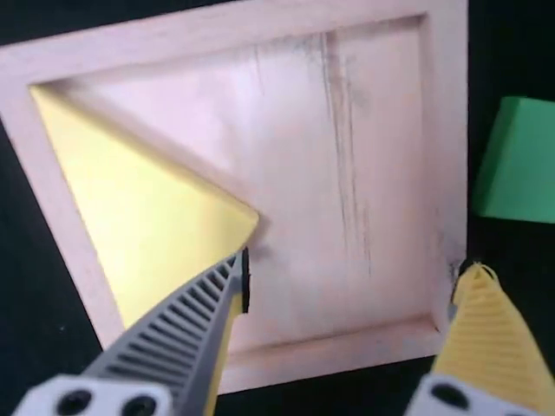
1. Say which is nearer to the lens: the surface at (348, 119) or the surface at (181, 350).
surface at (181, 350)
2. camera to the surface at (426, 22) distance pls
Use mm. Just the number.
108
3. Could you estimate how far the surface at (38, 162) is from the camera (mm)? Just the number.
115
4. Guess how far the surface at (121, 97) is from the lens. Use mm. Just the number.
113
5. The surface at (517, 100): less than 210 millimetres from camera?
Yes.
